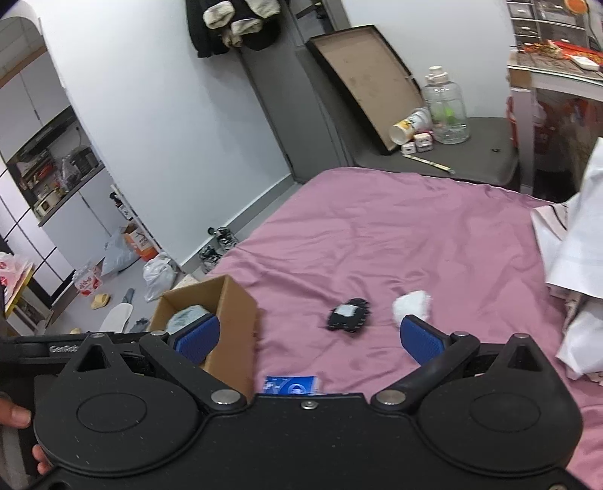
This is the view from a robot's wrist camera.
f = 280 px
what depth is the packet @ x=290, y=385 at
Reply in plain English. Answer: The packet @ x=290, y=385 sits 29.8 centimeters from the camera.
what's the real distance the box @ x=230, y=320 to the packet @ x=290, y=385
Reply in plain English. Answer: A string stretched from the box @ x=230, y=320 to the packet @ x=290, y=385 would measure 11.5 centimeters.
Figure out whether the point at x=285, y=228 or the point at x=343, y=320 is nearer the camera. Reply in plain English. Answer: Of the point at x=343, y=320 and the point at x=285, y=228, the one in front from the camera's view is the point at x=343, y=320.
How far away from the viewer does the box @ x=230, y=320 sit? Reply in plain English. Answer: The distance between the lens and the box @ x=230, y=320 is 34.8 centimeters.
Which of the two, the point at x=218, y=125 or the white wad @ x=412, y=304, is further from the camera? Reply in plain English. Answer: Between the point at x=218, y=125 and the white wad @ x=412, y=304, the object deeper in the scene is the point at x=218, y=125.
Which one is closer to the lens, the point at x=450, y=182 or the point at x=336, y=297, in this image? Reply in plain English. Answer: Comparing the point at x=450, y=182 with the point at x=336, y=297, the nearer to the camera is the point at x=336, y=297.
